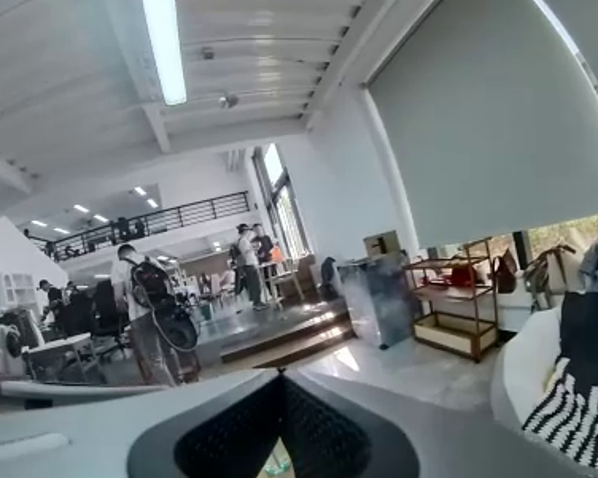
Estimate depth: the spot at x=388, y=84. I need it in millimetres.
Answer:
1948 millimetres.
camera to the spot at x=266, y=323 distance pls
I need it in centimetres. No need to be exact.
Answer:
291 centimetres.
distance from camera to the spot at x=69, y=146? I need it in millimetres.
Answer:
1871 millimetres.
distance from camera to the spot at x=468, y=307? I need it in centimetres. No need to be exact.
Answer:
159 centimetres.
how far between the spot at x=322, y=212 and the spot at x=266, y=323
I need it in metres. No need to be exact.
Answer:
1.75 metres.
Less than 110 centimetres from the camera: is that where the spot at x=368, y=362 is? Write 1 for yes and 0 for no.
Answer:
0
